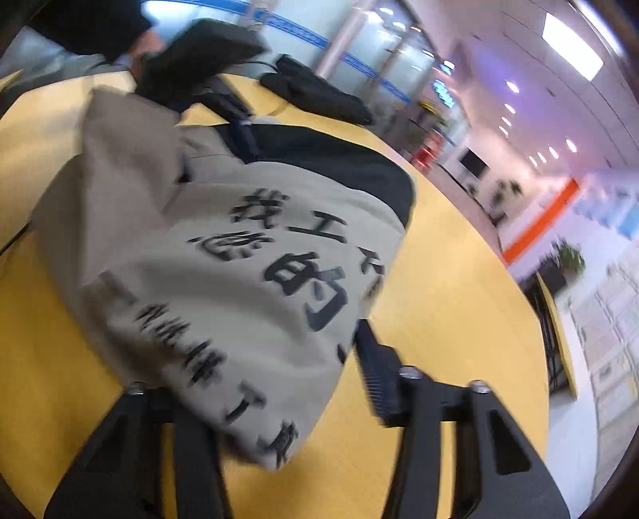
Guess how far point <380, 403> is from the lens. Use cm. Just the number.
6.8
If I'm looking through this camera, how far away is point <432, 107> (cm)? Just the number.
350.0
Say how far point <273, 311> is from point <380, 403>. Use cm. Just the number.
4.7
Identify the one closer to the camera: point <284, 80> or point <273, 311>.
point <273, 311>
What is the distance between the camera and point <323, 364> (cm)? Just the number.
8.0
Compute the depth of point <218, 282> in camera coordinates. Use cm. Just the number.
8.2
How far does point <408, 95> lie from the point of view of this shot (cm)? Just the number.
315.4
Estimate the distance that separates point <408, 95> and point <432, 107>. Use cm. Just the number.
75.8
